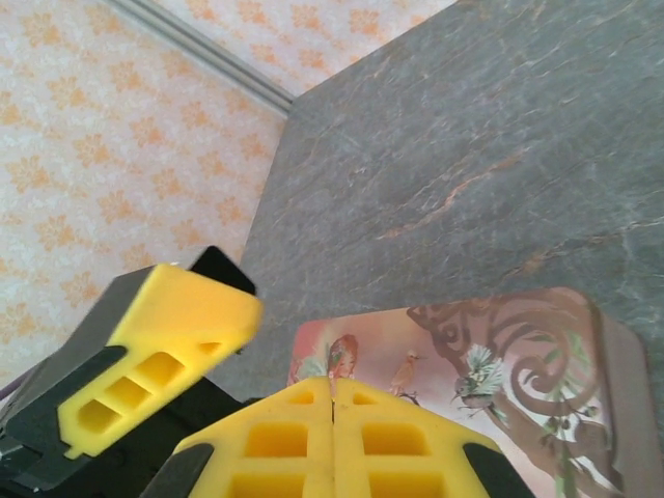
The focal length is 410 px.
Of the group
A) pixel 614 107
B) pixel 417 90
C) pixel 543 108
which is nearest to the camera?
pixel 614 107

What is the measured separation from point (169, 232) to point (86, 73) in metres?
0.287

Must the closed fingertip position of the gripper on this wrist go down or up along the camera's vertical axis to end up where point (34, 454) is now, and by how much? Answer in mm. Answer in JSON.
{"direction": "down", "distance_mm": 22}

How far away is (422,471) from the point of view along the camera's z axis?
59 mm

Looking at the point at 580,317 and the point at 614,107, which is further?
the point at 614,107

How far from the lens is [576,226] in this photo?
0.957 ft

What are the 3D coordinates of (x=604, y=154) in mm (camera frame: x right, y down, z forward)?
(196, -67, 294)

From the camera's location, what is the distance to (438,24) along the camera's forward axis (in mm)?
518

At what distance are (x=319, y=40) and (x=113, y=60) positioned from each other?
34.7cm

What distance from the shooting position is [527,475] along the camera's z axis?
18.4cm

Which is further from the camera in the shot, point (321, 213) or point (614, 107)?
point (321, 213)

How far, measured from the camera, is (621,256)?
10.30 inches

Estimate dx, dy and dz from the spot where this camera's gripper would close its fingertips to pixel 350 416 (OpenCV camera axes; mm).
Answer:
(2, -4, -21)

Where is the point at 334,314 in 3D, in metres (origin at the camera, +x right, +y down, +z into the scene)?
(-0.002, 0.081, 0.473)

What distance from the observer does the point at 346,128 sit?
0.607 meters

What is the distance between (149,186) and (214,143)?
147 mm

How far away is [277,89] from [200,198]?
0.899 ft

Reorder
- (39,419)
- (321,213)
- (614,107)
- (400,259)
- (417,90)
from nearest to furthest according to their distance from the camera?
(39,419) → (614,107) → (400,259) → (417,90) → (321,213)

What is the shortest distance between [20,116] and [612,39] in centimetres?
74.7

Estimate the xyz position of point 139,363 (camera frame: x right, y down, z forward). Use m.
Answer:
(-0.053, 0.032, 0.108)

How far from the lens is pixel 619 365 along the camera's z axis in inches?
7.74

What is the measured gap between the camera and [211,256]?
220mm

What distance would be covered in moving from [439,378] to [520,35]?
13.79 inches

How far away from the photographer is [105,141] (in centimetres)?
66.4

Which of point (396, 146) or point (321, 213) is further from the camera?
point (321, 213)

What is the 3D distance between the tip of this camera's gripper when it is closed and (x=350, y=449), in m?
0.031

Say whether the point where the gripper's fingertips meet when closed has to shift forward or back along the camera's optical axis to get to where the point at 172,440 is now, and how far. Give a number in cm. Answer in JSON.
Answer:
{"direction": "forward", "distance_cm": 6.9}
